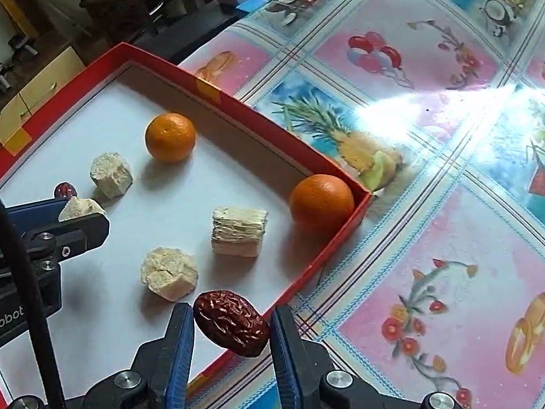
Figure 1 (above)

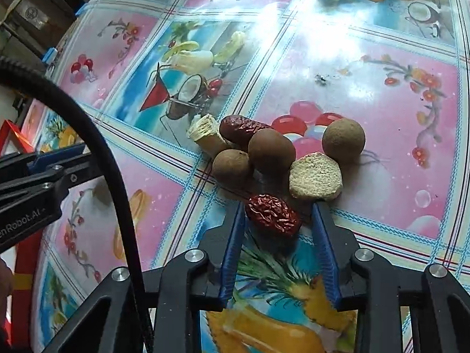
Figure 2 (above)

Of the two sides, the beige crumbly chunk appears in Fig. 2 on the right.
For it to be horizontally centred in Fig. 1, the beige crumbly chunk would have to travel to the right.
